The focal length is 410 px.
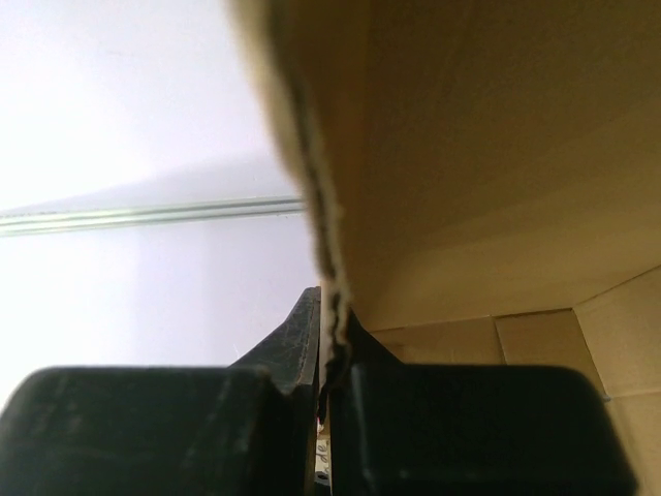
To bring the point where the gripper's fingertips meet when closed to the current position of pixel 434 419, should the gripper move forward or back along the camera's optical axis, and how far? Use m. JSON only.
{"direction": "back", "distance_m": 0.117}

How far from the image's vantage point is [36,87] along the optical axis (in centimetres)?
52.9

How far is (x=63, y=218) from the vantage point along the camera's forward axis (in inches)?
32.12

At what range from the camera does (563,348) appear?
25.9cm

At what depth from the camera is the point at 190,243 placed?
32.25 inches

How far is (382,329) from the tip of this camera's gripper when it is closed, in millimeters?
117

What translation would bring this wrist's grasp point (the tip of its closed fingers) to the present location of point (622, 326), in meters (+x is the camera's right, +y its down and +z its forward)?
(0.174, 0.028, 0.087)

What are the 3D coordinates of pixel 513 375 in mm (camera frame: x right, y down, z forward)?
(16, 11, 34)

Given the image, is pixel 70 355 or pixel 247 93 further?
pixel 70 355

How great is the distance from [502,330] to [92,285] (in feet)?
2.53

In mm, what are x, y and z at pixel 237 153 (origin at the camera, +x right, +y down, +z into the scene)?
(-167, -165, 711)

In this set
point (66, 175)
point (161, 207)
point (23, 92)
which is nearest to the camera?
point (23, 92)

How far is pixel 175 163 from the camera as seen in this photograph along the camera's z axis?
71.5cm

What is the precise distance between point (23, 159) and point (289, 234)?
1.555 ft

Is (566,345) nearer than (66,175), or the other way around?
(566,345)

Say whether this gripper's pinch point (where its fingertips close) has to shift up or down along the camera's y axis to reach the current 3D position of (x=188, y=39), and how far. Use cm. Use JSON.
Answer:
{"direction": "up", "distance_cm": 27.1}

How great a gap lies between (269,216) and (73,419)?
83.2cm

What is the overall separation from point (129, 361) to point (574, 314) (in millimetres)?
725

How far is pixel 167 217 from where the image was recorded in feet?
2.73

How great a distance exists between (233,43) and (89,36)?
0.543ft

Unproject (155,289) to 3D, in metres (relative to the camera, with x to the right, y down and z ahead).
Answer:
(-0.343, 0.082, 0.782)

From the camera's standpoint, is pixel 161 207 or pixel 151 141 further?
pixel 161 207

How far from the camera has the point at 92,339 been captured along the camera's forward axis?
742 mm

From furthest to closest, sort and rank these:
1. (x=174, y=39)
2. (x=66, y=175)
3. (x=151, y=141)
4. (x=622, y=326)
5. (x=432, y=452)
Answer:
1. (x=66, y=175)
2. (x=151, y=141)
3. (x=174, y=39)
4. (x=622, y=326)
5. (x=432, y=452)

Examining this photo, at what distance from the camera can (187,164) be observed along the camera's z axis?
2.371 feet

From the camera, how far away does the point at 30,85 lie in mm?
527

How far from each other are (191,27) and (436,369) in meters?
0.55
